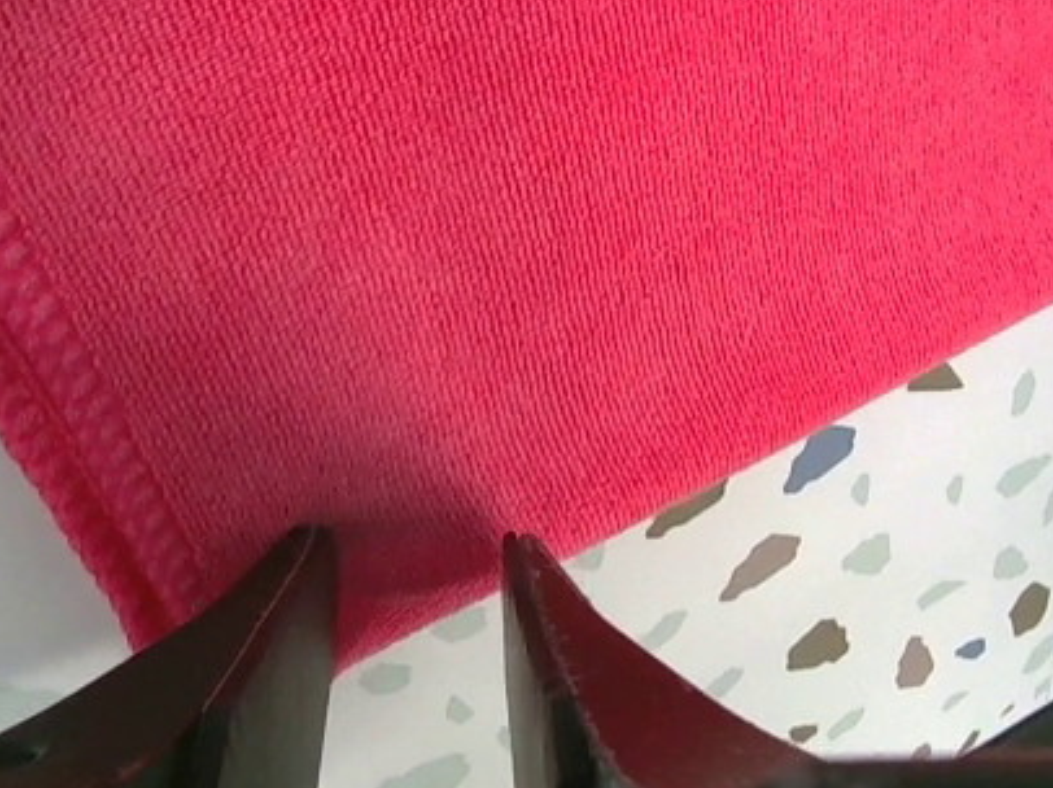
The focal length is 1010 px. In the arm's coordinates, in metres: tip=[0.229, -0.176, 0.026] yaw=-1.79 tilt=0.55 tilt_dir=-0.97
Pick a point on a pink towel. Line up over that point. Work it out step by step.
Pink towel: pixel (421, 151)
Where the gripper would land: (405, 534)
Gap right in the image ≈ 0.004 m
Gap up in the image ≈ 0.056 m
Image right, in the arm's axes = (cos(yaw), sin(yaw)) = (cos(-1.79), sin(-1.79)) = (-0.217, -0.976)
Image up, in the arm's axes = (-sin(yaw), cos(yaw)) = (0.976, -0.217)
Move = gap right * image right + gap up * image up = 0.004 * (-0.217, -0.976) + 0.056 * (0.976, -0.217) = (0.054, -0.016) m
New position = tip + move = (0.229, -0.176) + (0.054, -0.016) = (0.283, -0.192) m
Distance to move = sqrt(0.054^2 + (-0.016)^2) = 0.056 m
Lined up to begin with (within 0.02 m)? 0.056 >= 0.02, so no
